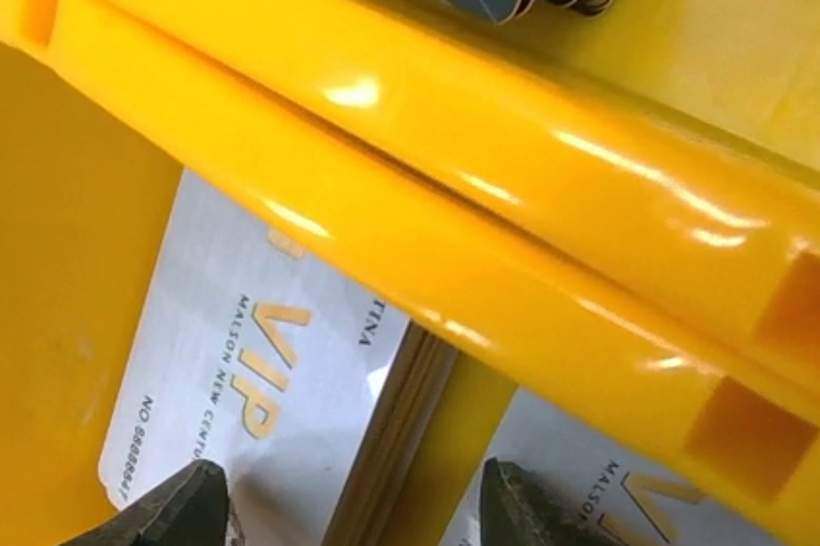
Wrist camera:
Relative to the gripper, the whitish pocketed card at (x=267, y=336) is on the left.
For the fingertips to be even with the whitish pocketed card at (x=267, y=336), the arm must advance 1.7 cm.
